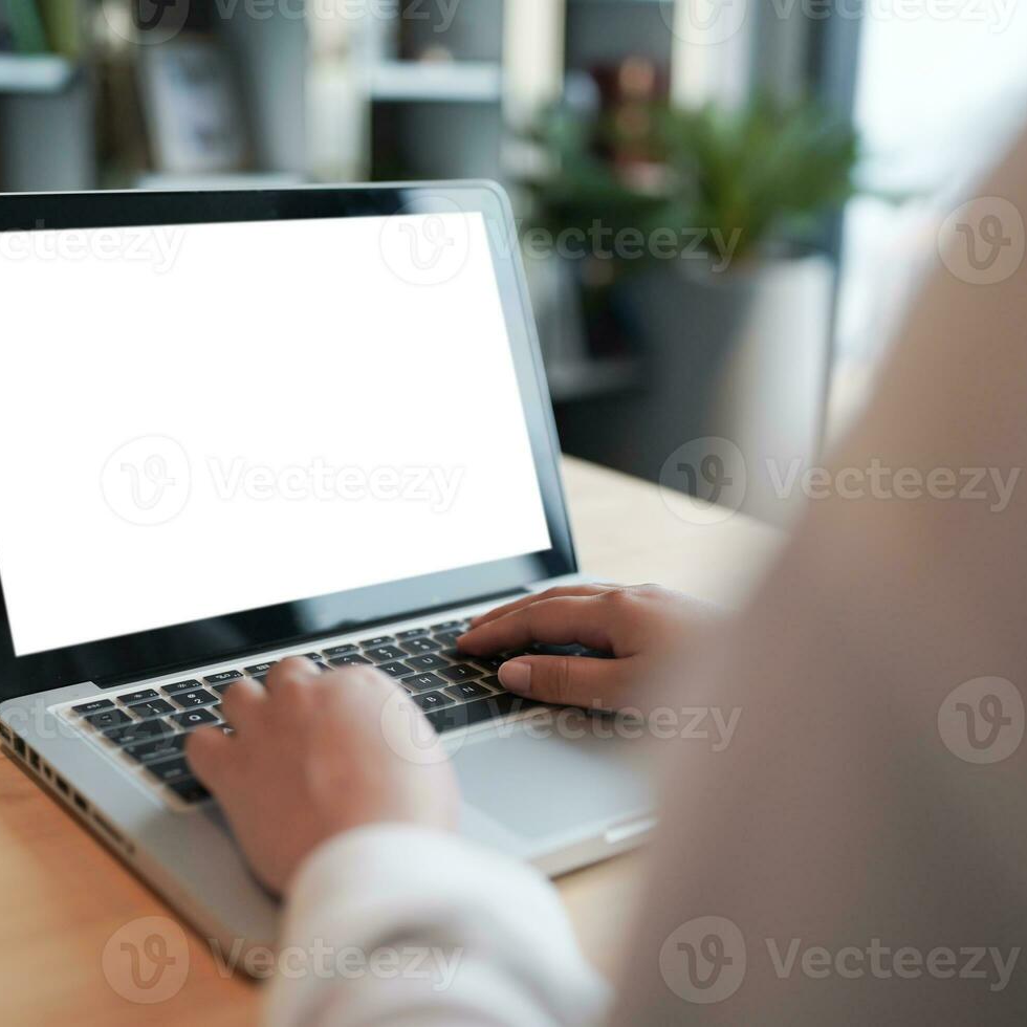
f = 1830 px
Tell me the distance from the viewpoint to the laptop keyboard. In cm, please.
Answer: 80.4
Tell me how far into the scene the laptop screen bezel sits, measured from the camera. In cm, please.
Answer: 86.2
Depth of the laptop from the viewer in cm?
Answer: 88.4
